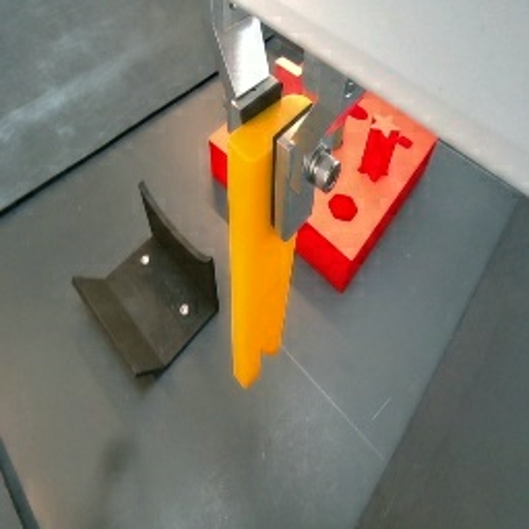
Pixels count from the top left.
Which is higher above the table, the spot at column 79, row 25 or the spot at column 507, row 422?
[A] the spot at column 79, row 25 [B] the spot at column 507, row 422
A
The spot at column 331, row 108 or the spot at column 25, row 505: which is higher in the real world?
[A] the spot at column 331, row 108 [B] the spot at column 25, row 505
A
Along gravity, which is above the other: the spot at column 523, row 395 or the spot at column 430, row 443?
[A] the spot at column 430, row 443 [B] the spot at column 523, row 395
B
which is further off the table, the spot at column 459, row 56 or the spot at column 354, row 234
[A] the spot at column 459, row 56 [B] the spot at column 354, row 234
A
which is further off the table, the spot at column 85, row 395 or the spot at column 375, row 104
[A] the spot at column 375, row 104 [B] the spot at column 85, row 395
A
